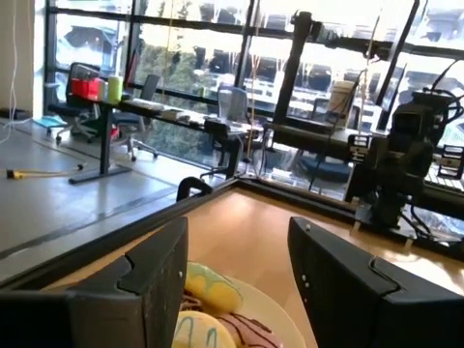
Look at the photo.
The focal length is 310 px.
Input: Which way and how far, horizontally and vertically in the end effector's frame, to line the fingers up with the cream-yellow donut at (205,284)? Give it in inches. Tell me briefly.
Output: You'd move 0.7 in to the left and 6.0 in down.
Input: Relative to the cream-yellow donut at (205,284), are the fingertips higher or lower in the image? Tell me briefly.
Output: In the image, the fingertips appear higher than the cream-yellow donut at (205,284).
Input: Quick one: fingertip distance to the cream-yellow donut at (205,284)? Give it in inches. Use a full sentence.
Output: From the fingertips, the distance to the cream-yellow donut at (205,284) comes to 8.7 in.
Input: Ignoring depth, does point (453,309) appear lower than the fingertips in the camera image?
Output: Yes.
